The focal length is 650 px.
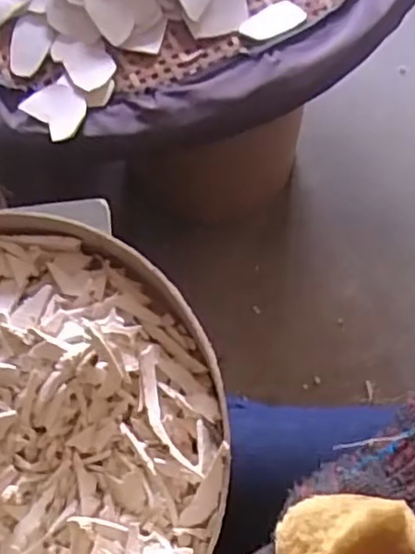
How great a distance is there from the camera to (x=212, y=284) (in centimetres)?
103.2

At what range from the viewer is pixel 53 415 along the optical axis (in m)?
0.377

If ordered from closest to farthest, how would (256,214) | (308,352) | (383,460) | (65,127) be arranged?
1. (383,460)
2. (65,127)
3. (308,352)
4. (256,214)

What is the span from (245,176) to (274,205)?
0.226ft

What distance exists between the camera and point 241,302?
40.44 inches

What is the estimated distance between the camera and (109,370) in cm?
38.8

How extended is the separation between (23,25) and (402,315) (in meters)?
0.688

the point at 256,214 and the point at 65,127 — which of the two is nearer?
the point at 65,127

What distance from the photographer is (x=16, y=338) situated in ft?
1.289

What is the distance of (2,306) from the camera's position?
420 millimetres

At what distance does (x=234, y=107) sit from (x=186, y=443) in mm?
546

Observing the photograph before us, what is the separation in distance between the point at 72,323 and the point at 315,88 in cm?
56.5

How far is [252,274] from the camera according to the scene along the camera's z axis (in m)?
1.050

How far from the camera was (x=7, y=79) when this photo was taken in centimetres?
88.2

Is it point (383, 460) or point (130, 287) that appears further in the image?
point (130, 287)

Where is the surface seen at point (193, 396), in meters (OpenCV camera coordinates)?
(-0.009, 0.073, 0.388)

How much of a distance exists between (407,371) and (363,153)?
40.6 centimetres

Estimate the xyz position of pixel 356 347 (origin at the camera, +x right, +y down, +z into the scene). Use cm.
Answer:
(22.4, 10.9, 99.0)

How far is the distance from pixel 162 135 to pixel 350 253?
16.07 inches

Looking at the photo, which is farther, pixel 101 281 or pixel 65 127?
pixel 65 127

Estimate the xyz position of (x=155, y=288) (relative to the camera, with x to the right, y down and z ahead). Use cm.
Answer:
(-3.4, 0.9, 42.3)

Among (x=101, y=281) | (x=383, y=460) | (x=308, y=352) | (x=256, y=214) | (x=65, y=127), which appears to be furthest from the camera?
(x=256, y=214)

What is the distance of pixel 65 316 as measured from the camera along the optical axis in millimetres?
403
